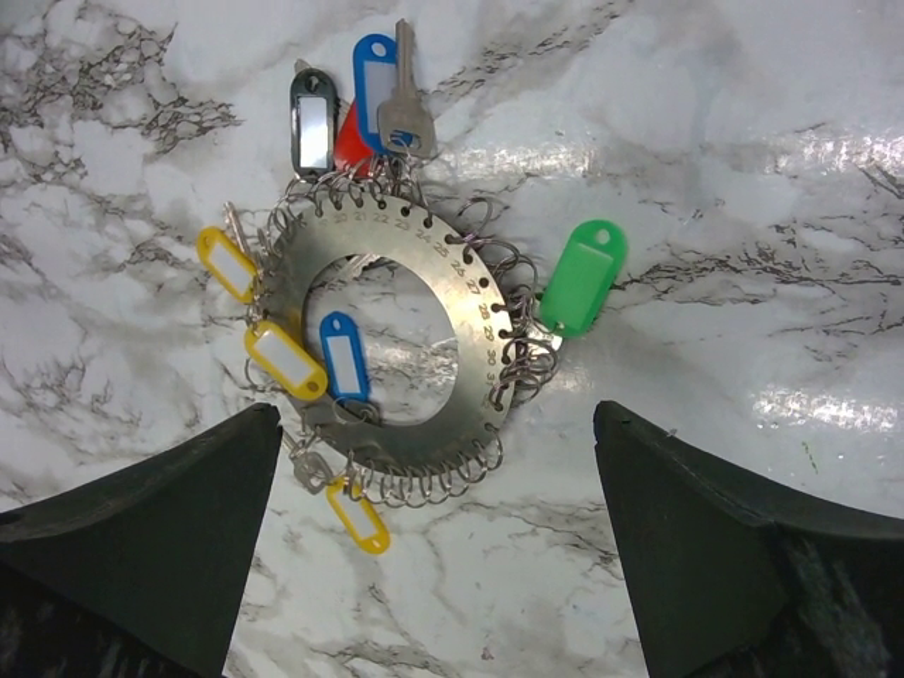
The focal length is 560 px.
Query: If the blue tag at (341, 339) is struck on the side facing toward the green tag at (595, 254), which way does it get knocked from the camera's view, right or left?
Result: Left.
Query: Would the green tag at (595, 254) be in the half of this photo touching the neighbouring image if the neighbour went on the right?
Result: Yes.
